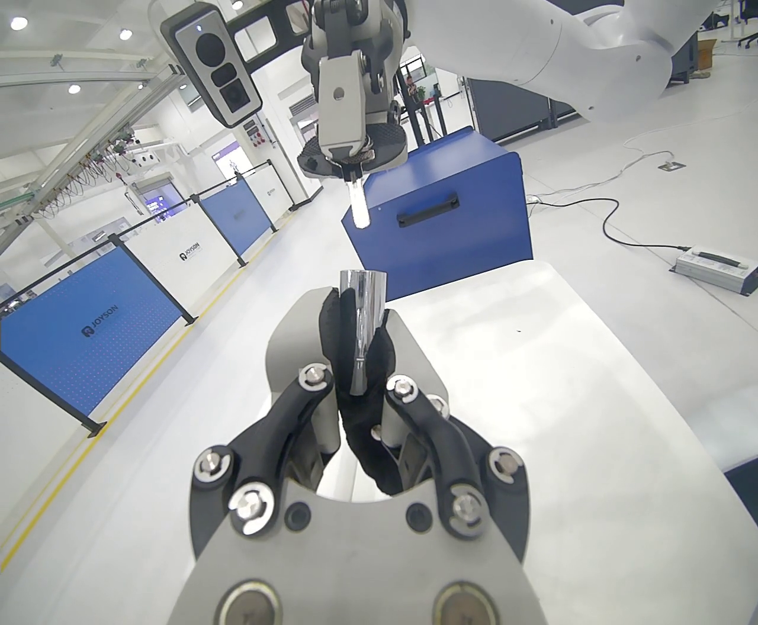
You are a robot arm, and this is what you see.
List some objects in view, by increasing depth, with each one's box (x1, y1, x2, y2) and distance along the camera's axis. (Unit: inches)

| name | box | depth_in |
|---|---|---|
| blue box | [342, 127, 532, 301] | 24.9 |
| blue barrier panel | [0, 249, 180, 415] | 100.7 |
| dark gray cabinet | [467, 0, 698, 141] | 131.4 |
| white barrier panel | [127, 204, 236, 312] | 145.9 |
| blue barrier panel | [201, 181, 271, 256] | 182.0 |
| white barrier panel | [245, 166, 293, 223] | 218.9 |

